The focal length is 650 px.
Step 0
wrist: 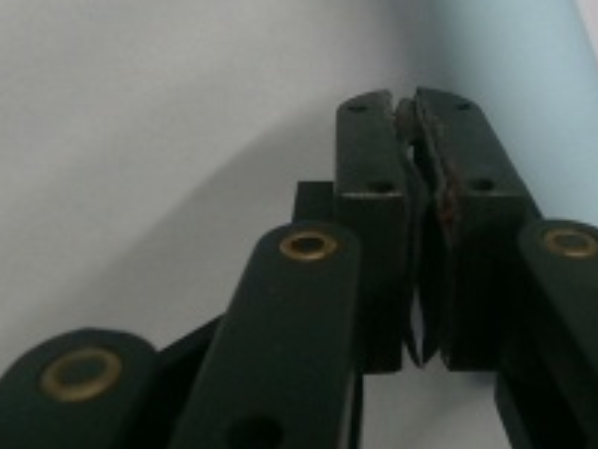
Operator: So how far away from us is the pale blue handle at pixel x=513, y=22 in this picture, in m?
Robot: 0.101 m.
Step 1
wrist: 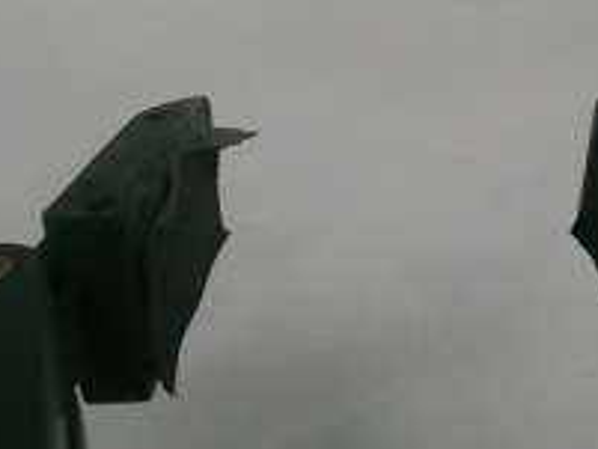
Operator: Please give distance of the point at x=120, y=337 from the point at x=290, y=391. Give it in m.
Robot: 0.069 m.
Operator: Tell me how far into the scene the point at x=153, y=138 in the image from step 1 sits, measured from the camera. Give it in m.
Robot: 0.093 m.
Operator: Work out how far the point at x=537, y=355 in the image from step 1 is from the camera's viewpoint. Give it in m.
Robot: 0.149 m.
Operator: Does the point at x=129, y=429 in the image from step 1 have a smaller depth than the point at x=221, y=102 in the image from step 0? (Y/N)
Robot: N.
